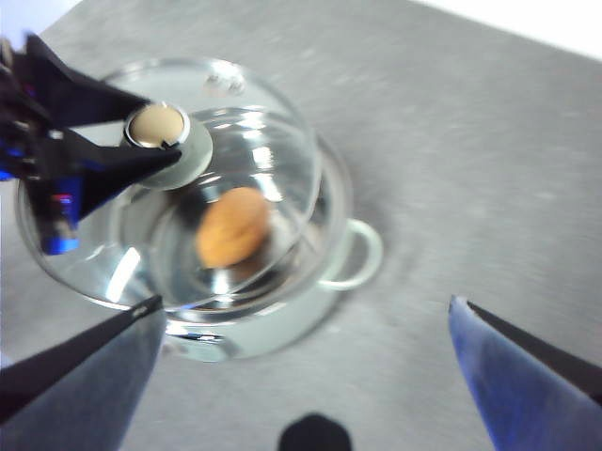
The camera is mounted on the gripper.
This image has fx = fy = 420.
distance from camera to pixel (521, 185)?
548 millimetres

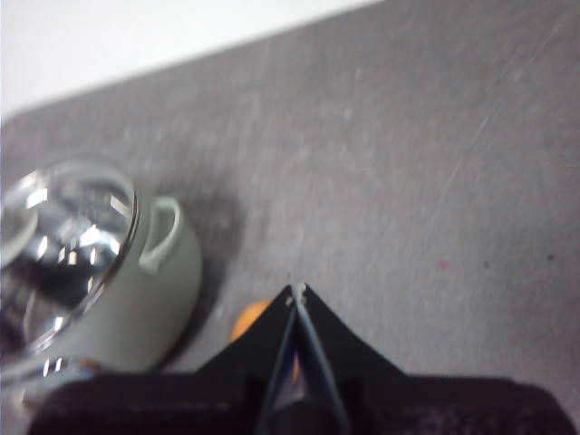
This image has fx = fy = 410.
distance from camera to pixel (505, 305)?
352 millimetres

